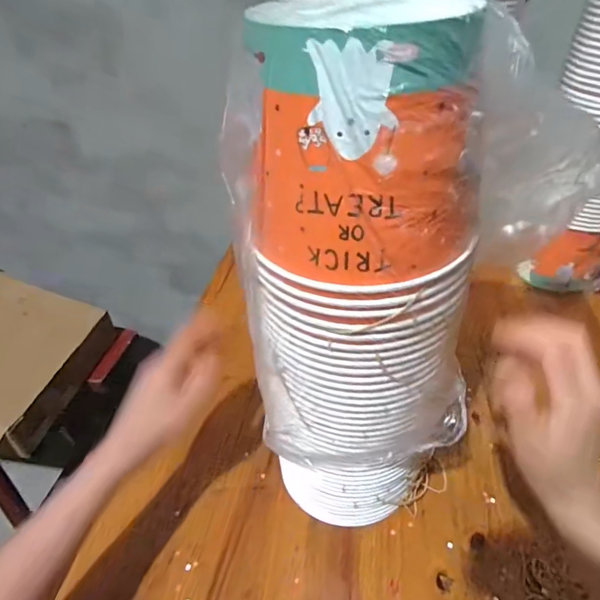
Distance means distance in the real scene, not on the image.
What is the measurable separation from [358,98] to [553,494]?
27.4 cm

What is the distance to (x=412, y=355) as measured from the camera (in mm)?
314

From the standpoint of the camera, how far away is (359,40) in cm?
20.4

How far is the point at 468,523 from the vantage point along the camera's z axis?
1.518 feet

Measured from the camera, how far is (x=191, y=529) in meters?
0.482

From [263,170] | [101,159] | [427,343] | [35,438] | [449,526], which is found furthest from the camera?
[101,159]

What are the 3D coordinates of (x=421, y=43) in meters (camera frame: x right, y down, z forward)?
(0.056, -0.117, 0.206)

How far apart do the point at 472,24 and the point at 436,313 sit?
0.533ft

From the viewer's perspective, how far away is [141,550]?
1.535 ft

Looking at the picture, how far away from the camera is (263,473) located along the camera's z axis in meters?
0.528

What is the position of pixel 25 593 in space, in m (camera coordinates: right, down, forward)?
(-0.209, 0.225, 0.342)

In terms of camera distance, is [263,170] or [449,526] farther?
[449,526]

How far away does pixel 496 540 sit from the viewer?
17.52 inches

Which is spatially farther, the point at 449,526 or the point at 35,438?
the point at 35,438

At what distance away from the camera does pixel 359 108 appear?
0.720 ft

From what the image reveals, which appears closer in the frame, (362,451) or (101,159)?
(362,451)

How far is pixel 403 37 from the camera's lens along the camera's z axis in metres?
0.203

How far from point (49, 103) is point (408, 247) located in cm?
98.4

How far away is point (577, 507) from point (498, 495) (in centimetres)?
22.3

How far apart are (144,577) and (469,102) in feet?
1.655

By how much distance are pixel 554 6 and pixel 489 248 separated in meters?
0.442

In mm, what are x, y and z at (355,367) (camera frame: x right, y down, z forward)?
(40, 49, 315)

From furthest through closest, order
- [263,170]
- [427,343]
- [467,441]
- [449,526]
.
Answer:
1. [467,441]
2. [449,526]
3. [427,343]
4. [263,170]
